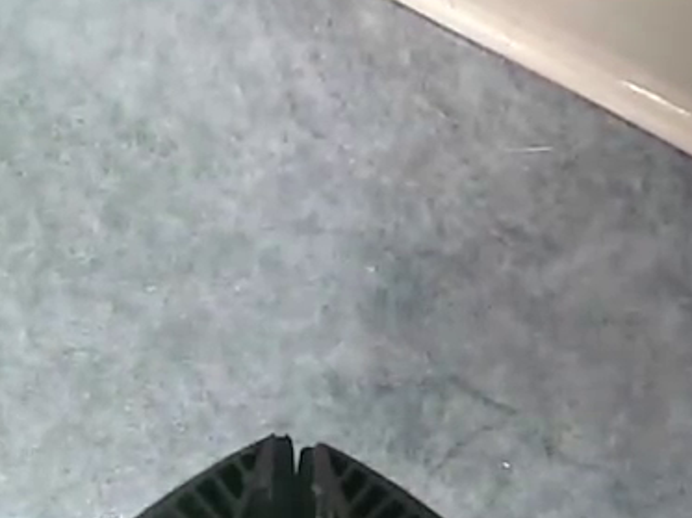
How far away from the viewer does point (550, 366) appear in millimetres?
155

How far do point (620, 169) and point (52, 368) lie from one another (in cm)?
11.3

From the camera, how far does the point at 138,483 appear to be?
16.0cm

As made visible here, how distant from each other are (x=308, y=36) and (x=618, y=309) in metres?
0.08

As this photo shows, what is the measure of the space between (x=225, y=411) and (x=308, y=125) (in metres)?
0.06

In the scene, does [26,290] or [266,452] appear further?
[26,290]

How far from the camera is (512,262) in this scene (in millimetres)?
156

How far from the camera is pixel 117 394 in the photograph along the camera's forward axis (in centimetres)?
16.0

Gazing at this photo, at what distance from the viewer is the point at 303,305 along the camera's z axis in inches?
6.24

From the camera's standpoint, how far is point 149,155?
0.16 metres

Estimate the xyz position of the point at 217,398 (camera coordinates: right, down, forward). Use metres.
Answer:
(-0.025, 0.027, 0.159)

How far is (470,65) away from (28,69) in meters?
0.08

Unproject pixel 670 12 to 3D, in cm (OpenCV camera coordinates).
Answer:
(3.8, -2.9, 10.0)

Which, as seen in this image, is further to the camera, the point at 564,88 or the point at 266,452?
the point at 564,88

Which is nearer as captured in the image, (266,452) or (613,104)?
(266,452)

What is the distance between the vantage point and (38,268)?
0.16 meters

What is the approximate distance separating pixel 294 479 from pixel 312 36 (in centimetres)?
8.1

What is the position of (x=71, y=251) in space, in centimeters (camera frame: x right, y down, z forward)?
(-5.2, -0.1, 16.1)

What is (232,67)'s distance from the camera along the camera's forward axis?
160 mm

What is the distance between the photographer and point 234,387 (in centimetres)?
15.9

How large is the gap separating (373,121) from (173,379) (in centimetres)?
6.2
